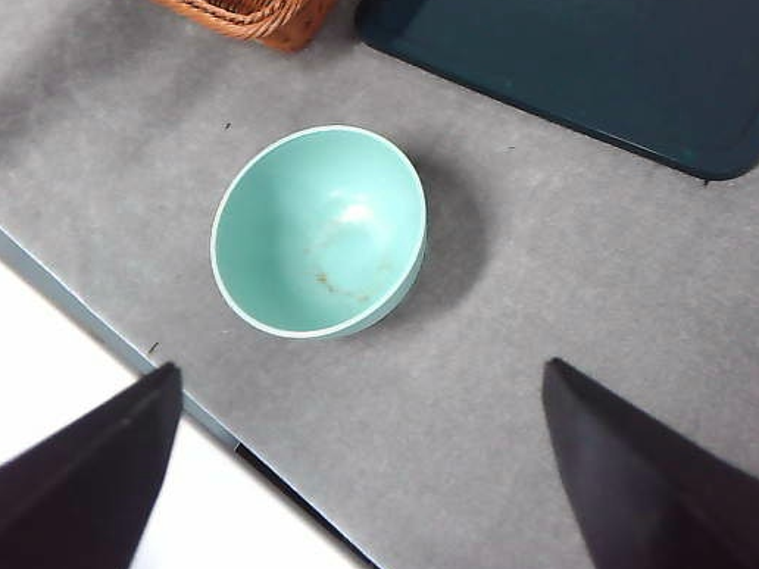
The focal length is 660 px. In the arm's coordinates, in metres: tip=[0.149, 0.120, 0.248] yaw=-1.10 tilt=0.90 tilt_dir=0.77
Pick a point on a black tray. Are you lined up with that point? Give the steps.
Black tray: at (649, 25)
Where the gripper would land if lowered vertically: (523, 498)
Gap right in the image ≈ 0.099 m
Gap up in the image ≈ 0.255 m
Image right, in the arm's axes = (cos(yaw), sin(yaw)) = (cos(-1.10), sin(-1.10)) = (0.454, -0.891)
Image up, in the arm's axes = (-sin(yaw), cos(yaw)) = (0.891, 0.454)
Move = gap right × image right + gap up × image up = 0.099 × (0.454, -0.891) + 0.255 × (0.891, 0.454) = (0.272, 0.028) m
Target = tip + move = (0.149, 0.120) + (0.272, 0.028) = (0.421, 0.148) m
Length of the move = √(0.272² + 0.028²) = 0.273 m
Lined up (within 0.02 m)? 0.273 ≥ 0.02, so no
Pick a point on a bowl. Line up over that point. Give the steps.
Bowl: at (318, 225)
Where the gripper would land if lowered vertically: (523, 498)
Gap right in the image ≈ -0.108 m
Gap up in the image ≈ 0.157 m
Image right, in the arm's axes = (cos(yaw), sin(yaw)) = (cos(-1.10), sin(-1.10)) = (0.454, -0.891)
Image up, in the arm's axes = (-sin(yaw), cos(yaw)) = (0.891, 0.454)
Move = gap right × image right + gap up × image up = -0.108 × (0.454, -0.891) + 0.157 × (0.891, 0.454) = (0.091, 0.168) m
Target = tip + move = (0.149, 0.120) + (0.091, 0.168) = (0.240, 0.288) m
Length of the move = √(0.091² + 0.168²) = 0.191 m
Already lined up (within 0.02 m)? 0.191 ≥ 0.02, so no
